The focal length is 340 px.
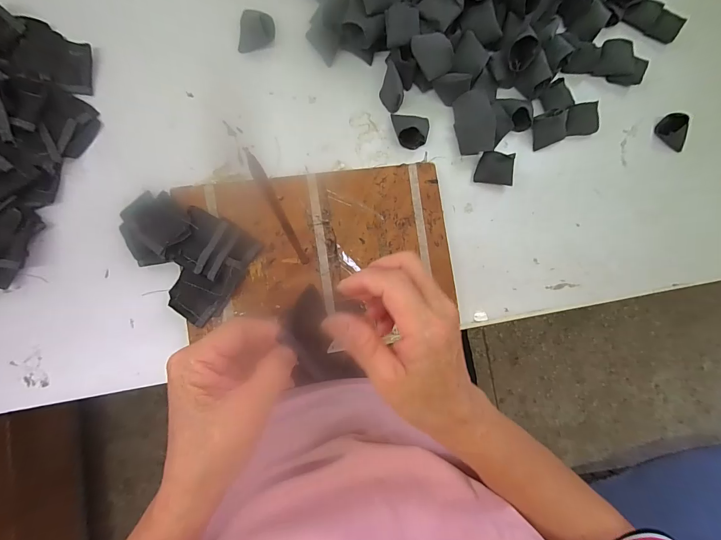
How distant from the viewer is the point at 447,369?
0.19 meters

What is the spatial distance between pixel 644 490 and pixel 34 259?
1.46 meters

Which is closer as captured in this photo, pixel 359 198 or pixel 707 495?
pixel 359 198

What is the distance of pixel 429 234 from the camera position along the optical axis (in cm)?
36.3

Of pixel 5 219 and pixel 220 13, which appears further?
pixel 220 13

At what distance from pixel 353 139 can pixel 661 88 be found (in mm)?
398

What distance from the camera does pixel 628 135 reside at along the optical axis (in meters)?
0.42

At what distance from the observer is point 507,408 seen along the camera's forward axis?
1.12 meters

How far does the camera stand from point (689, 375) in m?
1.19

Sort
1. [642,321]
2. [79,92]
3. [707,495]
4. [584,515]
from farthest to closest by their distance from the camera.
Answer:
[642,321], [707,495], [79,92], [584,515]

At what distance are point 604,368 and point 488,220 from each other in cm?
114.8

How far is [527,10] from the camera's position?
1.191 feet

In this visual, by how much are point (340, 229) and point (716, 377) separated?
1610 millimetres

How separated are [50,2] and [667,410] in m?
1.81

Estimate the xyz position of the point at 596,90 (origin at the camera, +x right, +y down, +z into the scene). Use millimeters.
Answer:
(294, -223, 421)

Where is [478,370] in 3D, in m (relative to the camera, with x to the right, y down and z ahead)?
(0.404, 0.345, 1.147)

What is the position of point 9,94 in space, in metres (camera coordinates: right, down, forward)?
(-0.312, -0.155, 0.309)

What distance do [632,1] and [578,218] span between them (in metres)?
0.28

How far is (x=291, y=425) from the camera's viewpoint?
31.5 centimetres

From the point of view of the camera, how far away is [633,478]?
1.00 meters

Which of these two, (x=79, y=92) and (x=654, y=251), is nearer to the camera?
(x=79, y=92)

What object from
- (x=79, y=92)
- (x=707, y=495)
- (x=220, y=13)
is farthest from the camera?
(x=707, y=495)

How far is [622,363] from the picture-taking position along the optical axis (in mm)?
1193
